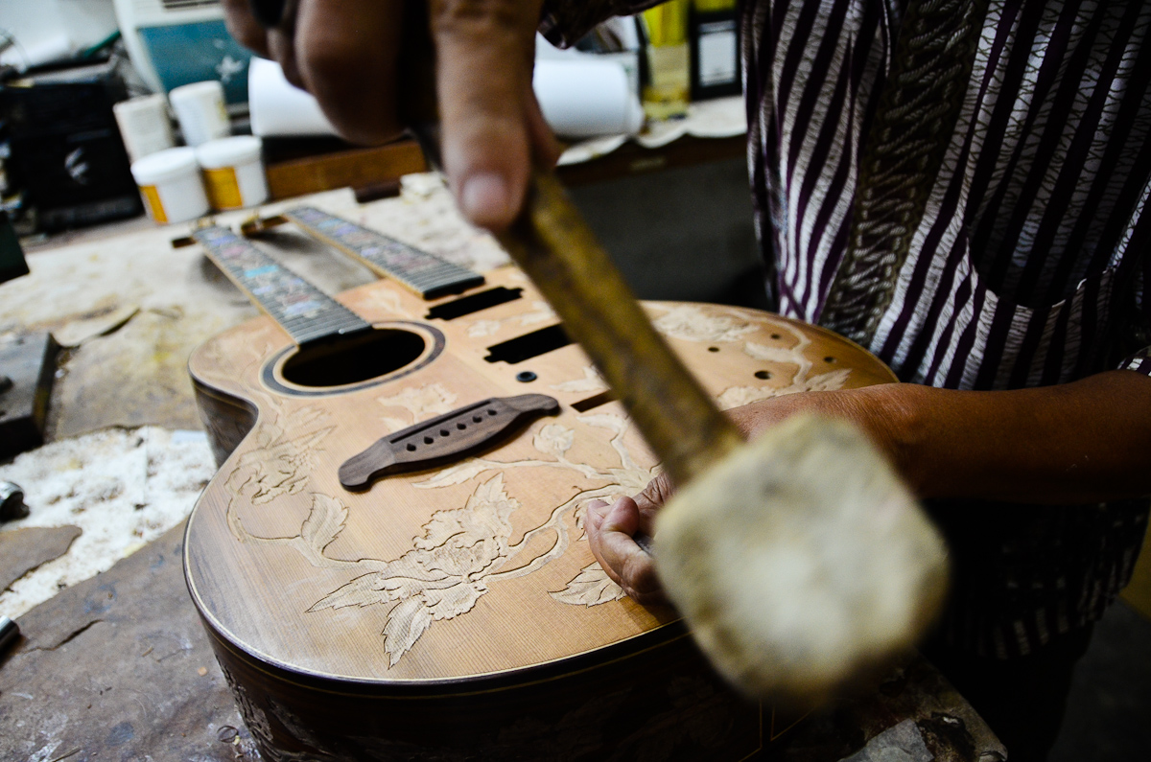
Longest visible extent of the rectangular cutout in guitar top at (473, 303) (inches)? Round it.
It's about 4in long.

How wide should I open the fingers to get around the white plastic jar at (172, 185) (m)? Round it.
Best guess: 0.09m.

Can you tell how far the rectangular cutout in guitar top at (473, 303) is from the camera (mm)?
I'd estimate 816mm.

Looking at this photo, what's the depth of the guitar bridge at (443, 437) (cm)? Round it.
About 59cm.

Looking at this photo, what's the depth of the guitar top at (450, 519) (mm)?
523mm or so.

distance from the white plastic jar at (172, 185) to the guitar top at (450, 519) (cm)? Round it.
That's roughly 84cm.

